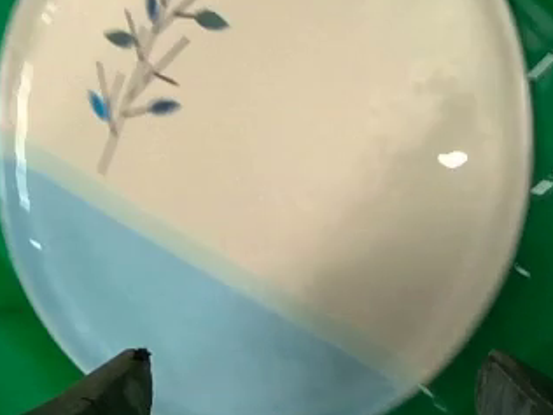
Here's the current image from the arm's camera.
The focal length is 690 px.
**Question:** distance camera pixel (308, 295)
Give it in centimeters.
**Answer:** Estimated at 23.1 cm.

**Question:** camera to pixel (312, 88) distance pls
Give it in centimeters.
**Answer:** Looks like 22.8 cm.

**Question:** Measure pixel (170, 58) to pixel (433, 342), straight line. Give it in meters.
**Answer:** Just about 0.134 m.

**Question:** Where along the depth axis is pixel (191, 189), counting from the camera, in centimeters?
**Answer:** About 25.1 cm.

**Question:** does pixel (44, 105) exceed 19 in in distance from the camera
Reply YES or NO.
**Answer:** NO

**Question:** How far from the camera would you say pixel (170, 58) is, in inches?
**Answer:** Approximately 9.9 in.

